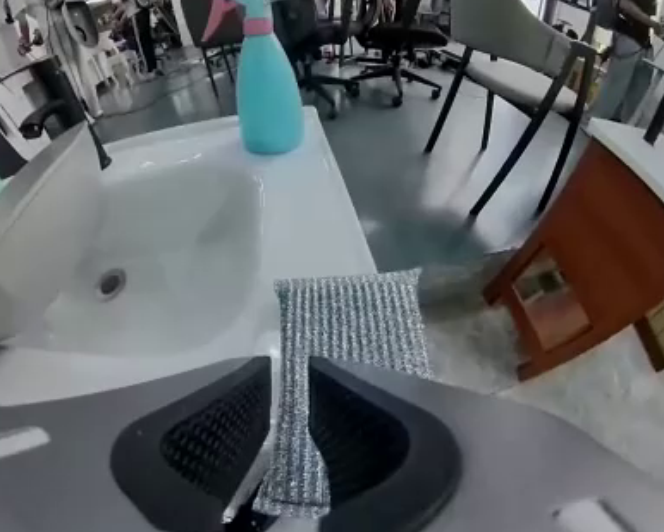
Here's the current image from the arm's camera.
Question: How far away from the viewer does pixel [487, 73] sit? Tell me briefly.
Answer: About 27.9 inches.

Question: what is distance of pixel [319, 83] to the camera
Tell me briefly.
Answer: Looks like 55.2 inches.

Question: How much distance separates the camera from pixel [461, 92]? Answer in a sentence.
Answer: I'd estimate 66.3 inches.

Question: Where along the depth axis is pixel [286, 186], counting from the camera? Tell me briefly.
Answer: 10.0 inches.

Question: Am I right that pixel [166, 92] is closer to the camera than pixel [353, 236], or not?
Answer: No.

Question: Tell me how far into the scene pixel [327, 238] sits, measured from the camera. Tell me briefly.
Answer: Depth: 8.6 inches.

